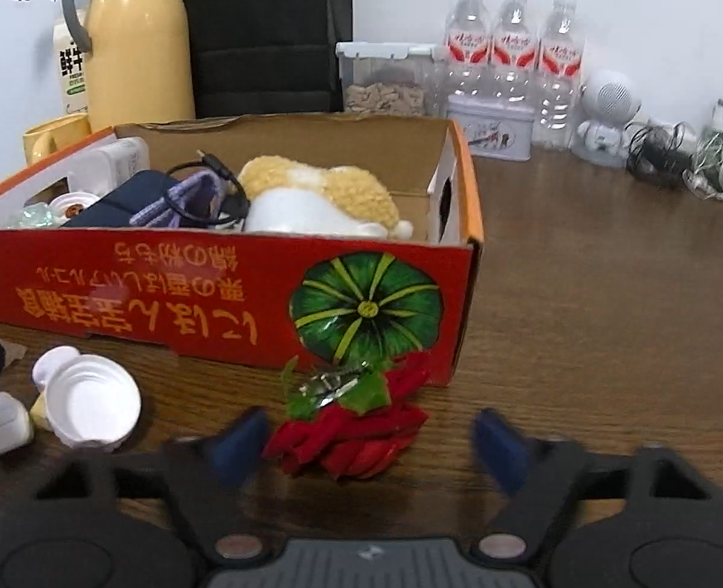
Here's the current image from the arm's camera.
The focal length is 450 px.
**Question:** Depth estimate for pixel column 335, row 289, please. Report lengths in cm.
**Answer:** Roughly 16.5 centimeters from the viewpoint.

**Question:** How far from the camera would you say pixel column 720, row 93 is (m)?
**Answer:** About 0.467 meters from the camera.

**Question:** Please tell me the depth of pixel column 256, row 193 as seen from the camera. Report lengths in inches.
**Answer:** Estimated at 8.6 inches.

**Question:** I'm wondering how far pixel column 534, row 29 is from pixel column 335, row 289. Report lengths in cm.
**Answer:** Approximately 54.0 centimeters.

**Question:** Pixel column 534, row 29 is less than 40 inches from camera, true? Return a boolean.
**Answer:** True

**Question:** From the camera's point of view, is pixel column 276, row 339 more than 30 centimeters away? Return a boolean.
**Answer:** False

